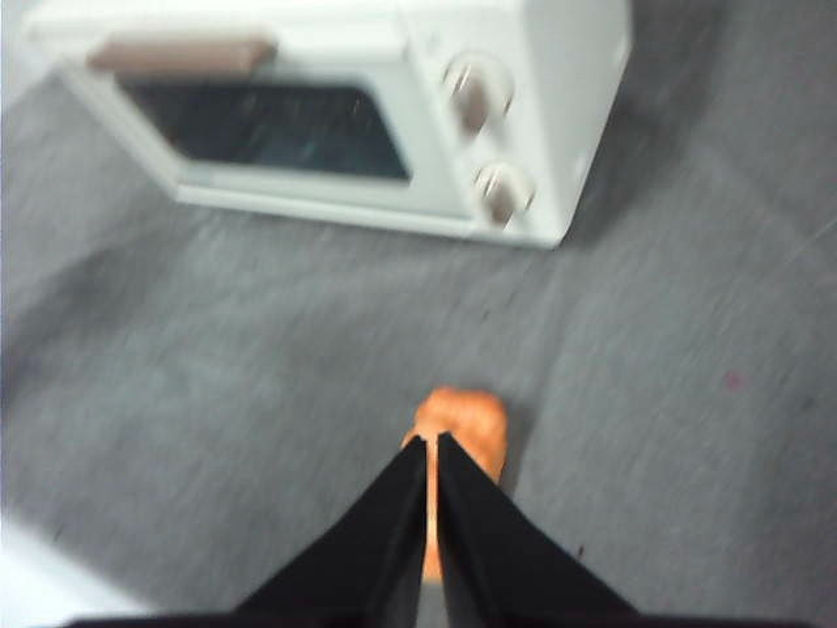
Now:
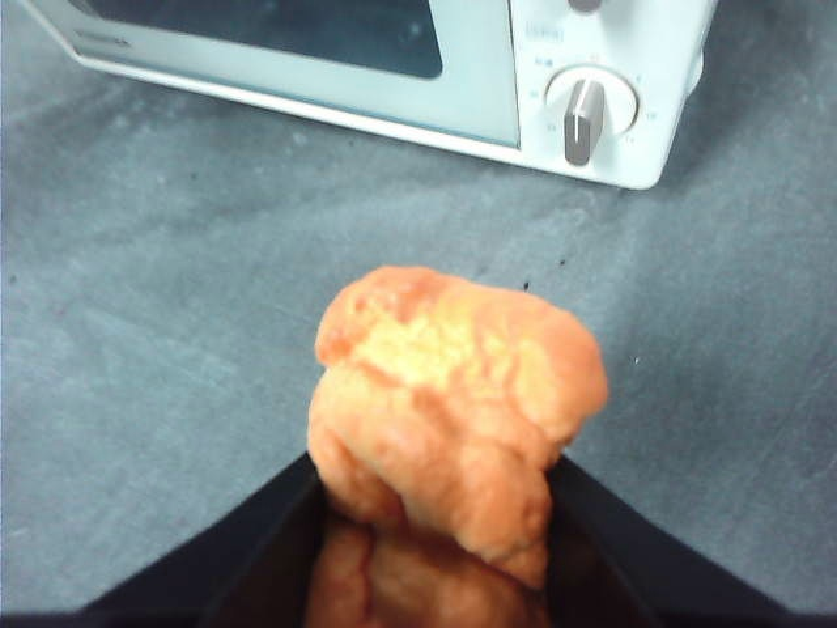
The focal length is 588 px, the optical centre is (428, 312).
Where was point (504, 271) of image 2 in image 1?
[470, 306]
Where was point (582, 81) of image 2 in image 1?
[492, 175]
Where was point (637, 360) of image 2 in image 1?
[561, 359]
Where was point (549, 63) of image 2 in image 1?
[472, 164]
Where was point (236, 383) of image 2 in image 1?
[280, 396]
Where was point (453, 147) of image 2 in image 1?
[430, 225]
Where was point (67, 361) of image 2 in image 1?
[163, 390]
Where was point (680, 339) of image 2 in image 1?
[591, 343]
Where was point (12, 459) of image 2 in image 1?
[121, 459]
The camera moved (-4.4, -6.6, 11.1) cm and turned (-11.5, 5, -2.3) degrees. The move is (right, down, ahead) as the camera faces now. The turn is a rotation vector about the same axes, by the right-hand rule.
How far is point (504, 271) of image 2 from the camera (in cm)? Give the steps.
Match in image 1: (470, 306)
Lens distortion: small
Corrected for the turn = (470, 306) rotated by (11.5, -5, 2.3) degrees = (421, 187)
Shift in y = 187 - 271 = -84 px
Pixels from centre = 187 - 312 = -125 px
Depth = (focal length * move down - pixels from centre * move ahead) / shift = (588 * (-6.6) - (-125) * 11.1) / (-84) = (-3880.8 - (-1387.5)) / (-84) = -2493.3 / (-84) = 29.7 cm
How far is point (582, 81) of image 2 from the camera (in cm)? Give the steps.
Match in image 1: (492, 175)
Lens distortion: small
Corrected for the turn = (492, 175) rotated by (11.5, -5, 2.3) degrees = (451, 46)
Shift in x = 451 - 582 = -131 px
Pixels from centre = 451 - 428 = 23 px
Depth = (focal length * move right - pixels from centre * move ahead) / shift = (588 * (-4.4) - 23 * 11.1) / (-131) = (-2587.2 - 255.3) / (-131) = -2842.5 / (-131) = 21.7 cm
